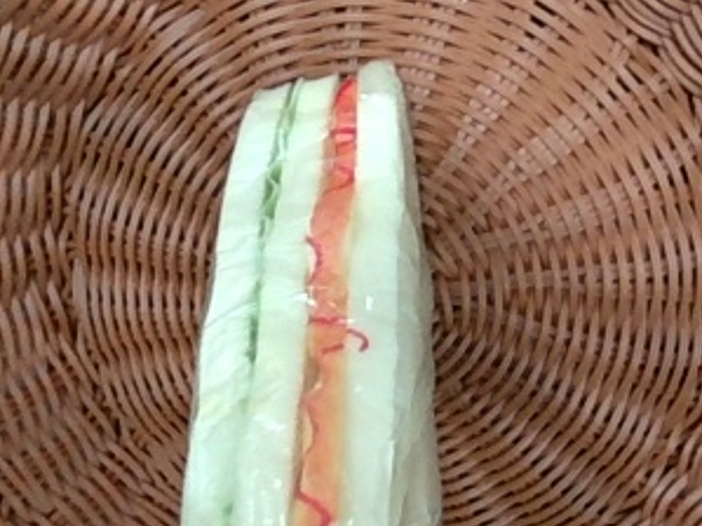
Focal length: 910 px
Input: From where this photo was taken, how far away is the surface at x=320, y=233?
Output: 232 millimeters
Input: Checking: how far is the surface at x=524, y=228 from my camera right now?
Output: 280 millimeters
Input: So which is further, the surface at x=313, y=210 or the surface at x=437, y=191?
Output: The surface at x=437, y=191
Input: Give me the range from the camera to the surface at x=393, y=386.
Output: 213 millimeters
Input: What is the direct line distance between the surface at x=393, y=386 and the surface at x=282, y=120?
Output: 89 millimeters
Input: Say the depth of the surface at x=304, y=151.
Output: 250 millimeters
